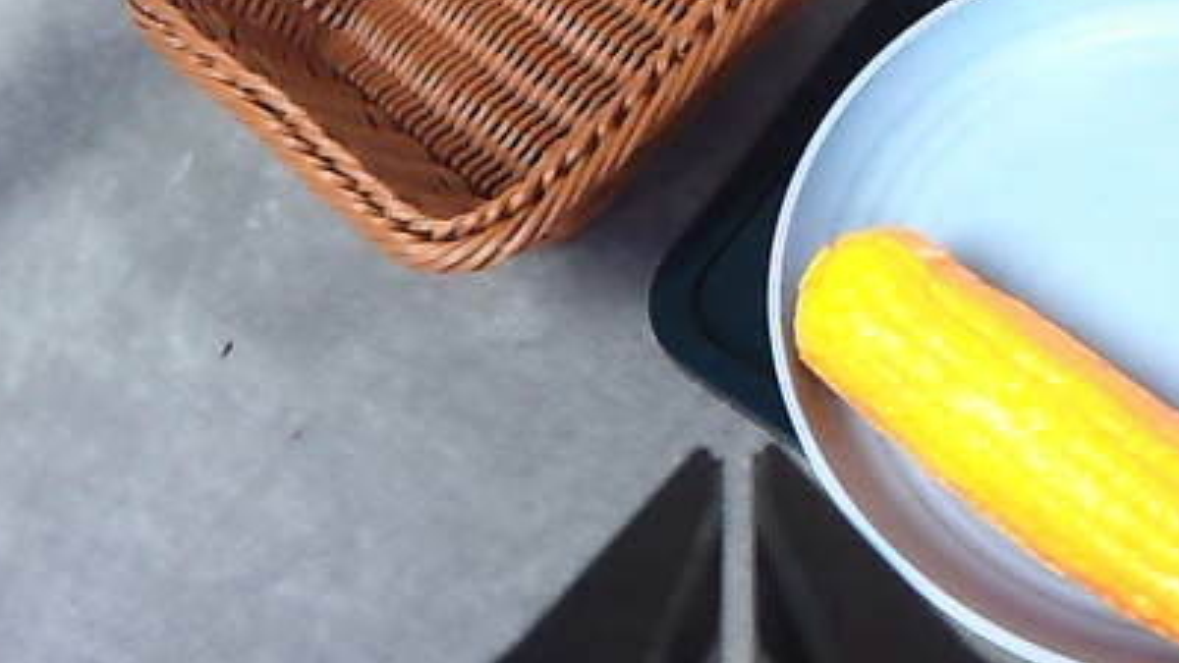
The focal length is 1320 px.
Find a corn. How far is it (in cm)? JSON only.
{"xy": [1056, 449], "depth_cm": 27.9}
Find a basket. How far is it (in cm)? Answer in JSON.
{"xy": [461, 10], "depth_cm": 44.8}
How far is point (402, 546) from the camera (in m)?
0.357
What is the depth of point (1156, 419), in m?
0.283
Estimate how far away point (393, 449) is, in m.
0.373
